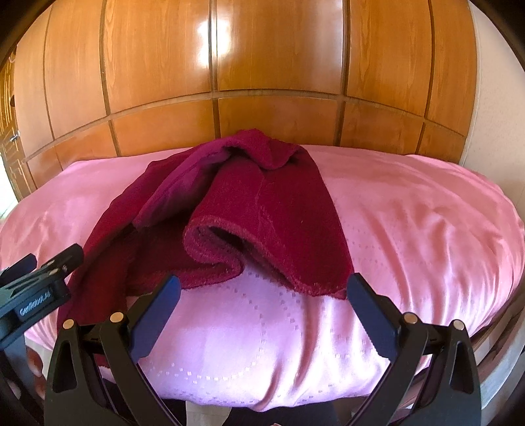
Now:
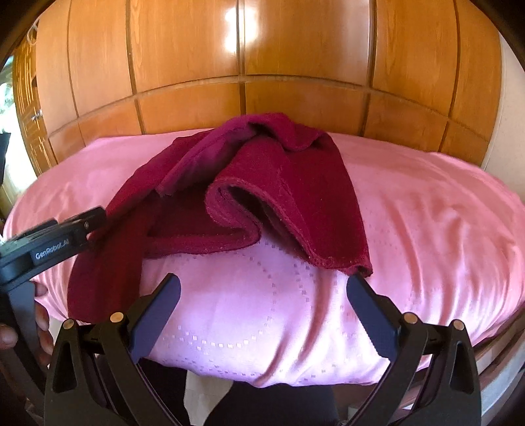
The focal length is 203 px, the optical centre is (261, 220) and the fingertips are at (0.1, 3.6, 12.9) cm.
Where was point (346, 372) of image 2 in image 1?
[343, 389]
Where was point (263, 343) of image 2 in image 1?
[257, 373]
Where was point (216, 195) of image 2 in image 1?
[194, 233]
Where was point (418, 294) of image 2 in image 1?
[408, 306]
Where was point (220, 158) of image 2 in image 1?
[196, 187]
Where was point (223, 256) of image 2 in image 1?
[207, 289]
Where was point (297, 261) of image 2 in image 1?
[283, 289]
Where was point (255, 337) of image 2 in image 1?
[249, 368]
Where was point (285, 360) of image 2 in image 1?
[282, 386]
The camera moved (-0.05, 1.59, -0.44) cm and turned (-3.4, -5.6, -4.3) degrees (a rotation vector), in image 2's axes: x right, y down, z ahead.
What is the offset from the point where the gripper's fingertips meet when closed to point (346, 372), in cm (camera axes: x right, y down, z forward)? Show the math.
In image 1: (343, 389)
Lens distortion: too large to triangulate
Estimated depth ≈ 12.0 cm
Right of the camera ≈ 7.0 cm
Down from the camera ≈ 12.4 cm
Offset = (right, down, depth) - fingertips = (7.0, 12.4, 12.0) - (0.1, 3.6, 12.9) = (6.9, 8.8, -0.9) cm
Between the fingers? no
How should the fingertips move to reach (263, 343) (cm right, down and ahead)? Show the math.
In image 1: (257, 373)
Lens distortion: too large to triangulate
Estimated depth ≈ 13.2 cm
Right of the camera ≈ 0.2 cm
Down from the camera ≈ 9.2 cm
Offset = (right, down, depth) - fingertips = (0.2, 9.2, 13.2) - (0.1, 3.6, 12.9) = (0.1, 5.6, 0.3) cm
Between the fingers? no
